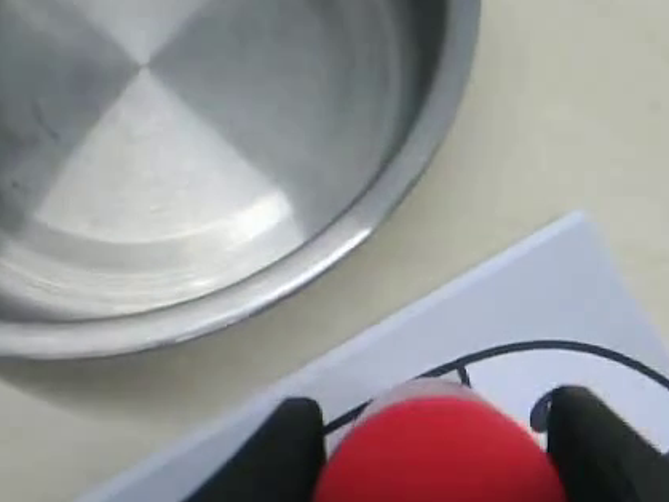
Prompt: What is the depth value of the point at [211, 464]?
Response: around 20.2 cm

Prompt: From this vantage point, how far off is the point at [447, 138]?
Response: around 22.7 cm

Prompt: Report the depth value at the point at [272, 7].
Response: around 23.7 cm

Prompt: How far is the point at [395, 221] from where the picture was taken?
Response: around 22.0 cm

Prompt: Can you tell how far the point at [186, 115] is from the camera?
Response: around 22.8 cm

Prompt: Checking: how far is the point at [106, 437] from my camera right now?
Response: around 20.5 cm

Prompt: How far is the point at [636, 462] from me, looking through this camera?
Response: around 8.8 cm

